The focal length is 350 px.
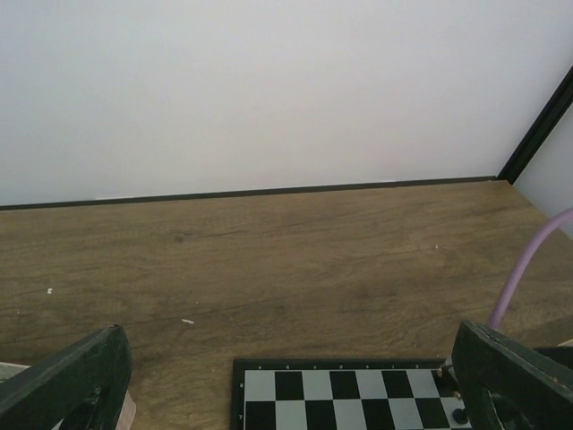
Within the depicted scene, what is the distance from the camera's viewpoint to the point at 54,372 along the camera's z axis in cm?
6.7

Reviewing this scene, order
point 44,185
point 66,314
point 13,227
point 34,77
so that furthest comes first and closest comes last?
point 44,185 > point 13,227 > point 34,77 > point 66,314

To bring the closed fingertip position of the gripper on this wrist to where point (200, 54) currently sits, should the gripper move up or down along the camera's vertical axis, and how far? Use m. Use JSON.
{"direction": "up", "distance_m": 0.264}

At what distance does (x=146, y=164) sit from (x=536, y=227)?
29.48 inches

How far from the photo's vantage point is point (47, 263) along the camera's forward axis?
1.555ft

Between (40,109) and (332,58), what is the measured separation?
429 millimetres

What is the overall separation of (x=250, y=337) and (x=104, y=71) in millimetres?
403

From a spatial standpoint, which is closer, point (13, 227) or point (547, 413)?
point (547, 413)

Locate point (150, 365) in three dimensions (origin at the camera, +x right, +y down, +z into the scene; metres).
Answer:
(-0.158, 0.167, 0.396)

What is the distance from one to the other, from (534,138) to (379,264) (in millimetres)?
521

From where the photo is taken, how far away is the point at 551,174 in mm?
765

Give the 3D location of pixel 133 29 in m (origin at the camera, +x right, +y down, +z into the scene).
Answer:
(-0.201, -0.243, 0.446)

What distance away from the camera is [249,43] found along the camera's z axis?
0.496m

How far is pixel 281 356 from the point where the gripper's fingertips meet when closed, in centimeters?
35.7

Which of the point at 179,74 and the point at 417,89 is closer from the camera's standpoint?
the point at 179,74

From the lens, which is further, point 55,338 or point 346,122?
point 346,122

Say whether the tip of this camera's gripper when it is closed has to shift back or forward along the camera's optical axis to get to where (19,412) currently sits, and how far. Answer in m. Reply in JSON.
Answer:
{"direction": "back", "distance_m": 0.037}

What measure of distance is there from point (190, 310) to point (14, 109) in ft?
1.195

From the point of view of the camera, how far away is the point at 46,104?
1.572 ft

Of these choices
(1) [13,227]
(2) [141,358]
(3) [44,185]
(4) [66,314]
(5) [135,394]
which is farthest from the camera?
(3) [44,185]

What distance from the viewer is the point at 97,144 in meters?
0.538

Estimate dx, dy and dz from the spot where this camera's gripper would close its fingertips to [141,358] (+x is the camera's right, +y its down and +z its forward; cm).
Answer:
(-17.2, 12.7, 30.4)

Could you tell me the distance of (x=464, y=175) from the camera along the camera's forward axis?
827mm

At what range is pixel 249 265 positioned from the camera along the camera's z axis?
0.522 meters

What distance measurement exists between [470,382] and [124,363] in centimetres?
8.9

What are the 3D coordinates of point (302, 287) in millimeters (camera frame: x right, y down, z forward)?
(17, 99, 507)

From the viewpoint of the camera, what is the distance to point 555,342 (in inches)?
19.49
